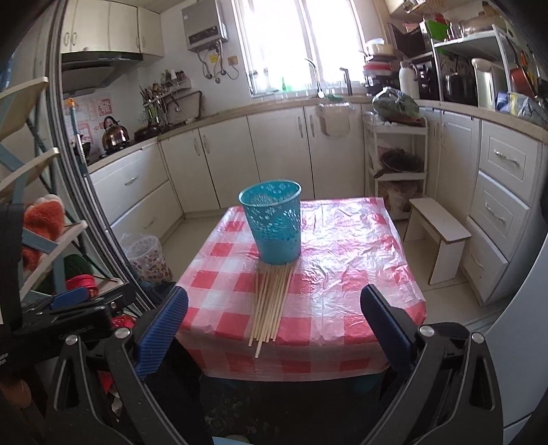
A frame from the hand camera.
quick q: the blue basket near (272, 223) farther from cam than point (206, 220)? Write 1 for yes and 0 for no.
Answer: 0
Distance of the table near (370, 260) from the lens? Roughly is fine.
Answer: 0.42 metres
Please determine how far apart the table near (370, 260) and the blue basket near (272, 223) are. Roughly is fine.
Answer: 0.23 metres
